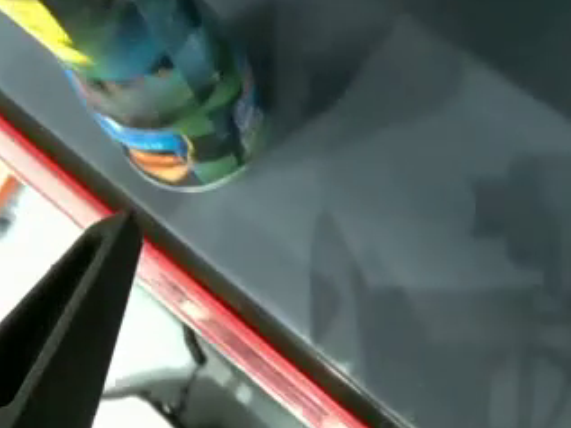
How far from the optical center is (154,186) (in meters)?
0.279

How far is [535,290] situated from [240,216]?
133mm

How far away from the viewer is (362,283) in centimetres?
25.2

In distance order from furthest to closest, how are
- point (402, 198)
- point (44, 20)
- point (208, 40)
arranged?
point (402, 198) > point (208, 40) > point (44, 20)

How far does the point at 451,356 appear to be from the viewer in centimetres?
23.9

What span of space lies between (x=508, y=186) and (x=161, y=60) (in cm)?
15.4

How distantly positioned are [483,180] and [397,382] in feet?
0.316

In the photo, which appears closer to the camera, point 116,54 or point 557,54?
point 116,54

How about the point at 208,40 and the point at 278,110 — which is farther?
the point at 278,110

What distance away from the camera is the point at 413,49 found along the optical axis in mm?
276

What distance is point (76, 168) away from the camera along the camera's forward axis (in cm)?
29.2

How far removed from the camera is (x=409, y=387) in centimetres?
23.7

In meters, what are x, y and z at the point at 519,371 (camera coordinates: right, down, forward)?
(0.097, 0.065, 0.234)

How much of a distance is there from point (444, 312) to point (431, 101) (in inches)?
3.80

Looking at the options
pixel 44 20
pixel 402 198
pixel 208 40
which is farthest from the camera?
pixel 402 198

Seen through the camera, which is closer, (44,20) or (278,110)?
(44,20)

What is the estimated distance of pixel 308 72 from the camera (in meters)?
0.281

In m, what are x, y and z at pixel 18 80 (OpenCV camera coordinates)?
(-0.133, -0.067, 0.308)

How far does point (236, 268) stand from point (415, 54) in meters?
0.129

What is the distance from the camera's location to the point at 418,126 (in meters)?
0.266

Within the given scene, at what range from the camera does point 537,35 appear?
27.0cm

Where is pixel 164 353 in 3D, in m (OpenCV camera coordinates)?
(-0.224, 0.262, 1.103)

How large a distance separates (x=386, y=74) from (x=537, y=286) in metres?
0.118
